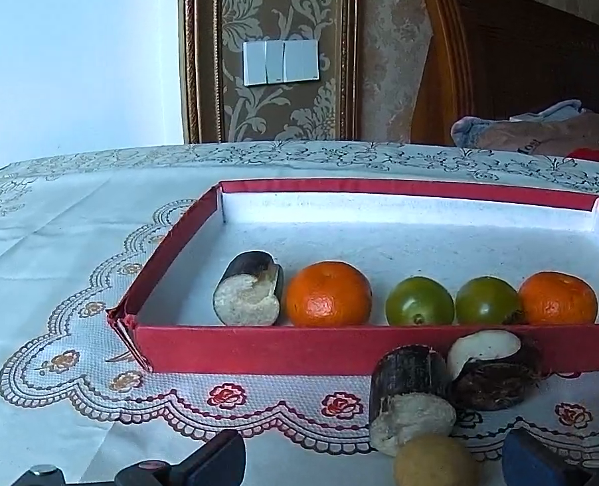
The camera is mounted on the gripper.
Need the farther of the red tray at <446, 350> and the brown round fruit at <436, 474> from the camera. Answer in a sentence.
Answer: Of the red tray at <446, 350> and the brown round fruit at <436, 474>, the more remote from the camera is the red tray.
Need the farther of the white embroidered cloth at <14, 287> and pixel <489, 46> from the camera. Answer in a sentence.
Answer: Of the white embroidered cloth at <14, 287> and pixel <489, 46>, the more remote from the camera is pixel <489, 46>.
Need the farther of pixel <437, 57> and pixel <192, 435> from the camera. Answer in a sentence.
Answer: Of pixel <437, 57> and pixel <192, 435>, the more remote from the camera is pixel <437, 57>.
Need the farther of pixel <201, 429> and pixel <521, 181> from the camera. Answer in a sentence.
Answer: Of pixel <201, 429> and pixel <521, 181>, the more remote from the camera is pixel <521, 181>.
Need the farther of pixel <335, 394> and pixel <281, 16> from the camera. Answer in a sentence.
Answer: Of pixel <335, 394> and pixel <281, 16>, the more remote from the camera is pixel <281, 16>.
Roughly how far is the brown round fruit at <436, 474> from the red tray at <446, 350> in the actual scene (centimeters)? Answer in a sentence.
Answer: Taking depth into account, the brown round fruit at <436, 474> and the red tray at <446, 350> are 6.7 cm apart.
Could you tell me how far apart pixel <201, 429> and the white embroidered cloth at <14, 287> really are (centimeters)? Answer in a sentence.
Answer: From pixel <201, 429> to the white embroidered cloth at <14, 287> it is 21.8 cm.
